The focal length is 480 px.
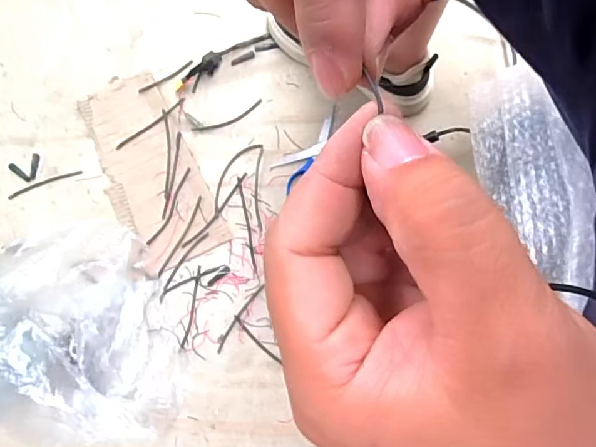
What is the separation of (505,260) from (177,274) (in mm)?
631

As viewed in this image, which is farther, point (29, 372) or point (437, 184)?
point (29, 372)

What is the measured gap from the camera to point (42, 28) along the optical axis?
749mm

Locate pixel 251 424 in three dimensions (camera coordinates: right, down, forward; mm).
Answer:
(-64, 275, 654)

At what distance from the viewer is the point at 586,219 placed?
0.445m

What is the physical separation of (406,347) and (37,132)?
0.770 m

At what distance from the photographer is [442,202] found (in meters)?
0.098

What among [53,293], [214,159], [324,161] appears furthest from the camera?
[214,159]

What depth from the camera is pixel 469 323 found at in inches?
3.79

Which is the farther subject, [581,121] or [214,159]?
[214,159]

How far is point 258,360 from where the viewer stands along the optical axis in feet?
2.186

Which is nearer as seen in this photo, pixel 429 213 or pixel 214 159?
pixel 429 213

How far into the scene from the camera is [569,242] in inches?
18.49

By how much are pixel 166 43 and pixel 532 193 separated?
1.908 feet

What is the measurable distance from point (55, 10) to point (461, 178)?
84.2 centimetres

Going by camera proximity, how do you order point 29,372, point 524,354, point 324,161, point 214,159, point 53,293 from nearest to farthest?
point 524,354, point 324,161, point 29,372, point 53,293, point 214,159

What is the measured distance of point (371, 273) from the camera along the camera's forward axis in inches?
5.85

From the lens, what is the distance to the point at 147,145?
2.353ft

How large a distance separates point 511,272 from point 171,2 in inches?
31.82

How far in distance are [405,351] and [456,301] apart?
0.020 m

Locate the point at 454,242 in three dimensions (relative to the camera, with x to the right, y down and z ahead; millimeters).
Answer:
(32, 4, 96)

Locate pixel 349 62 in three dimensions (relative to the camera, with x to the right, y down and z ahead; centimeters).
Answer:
(1.2, -3.9, 11.4)

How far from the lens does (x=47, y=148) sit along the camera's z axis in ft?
2.378
